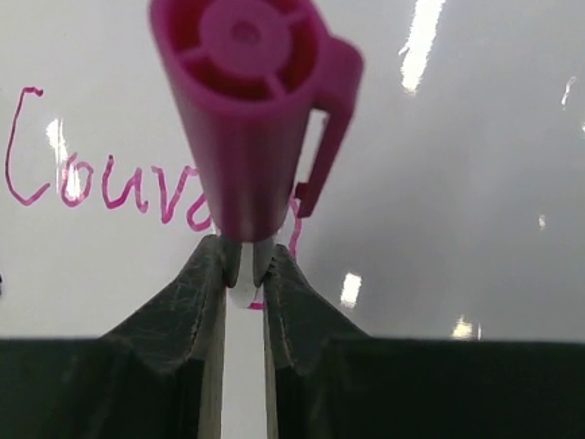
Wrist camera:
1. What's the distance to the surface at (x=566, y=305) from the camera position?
6.1 inches.
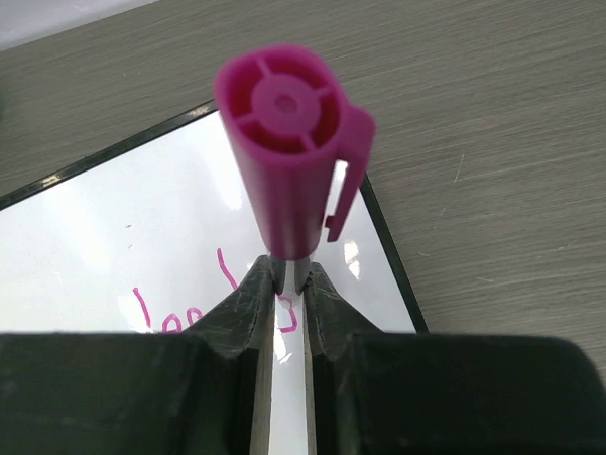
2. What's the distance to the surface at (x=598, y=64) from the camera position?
13.1 inches.
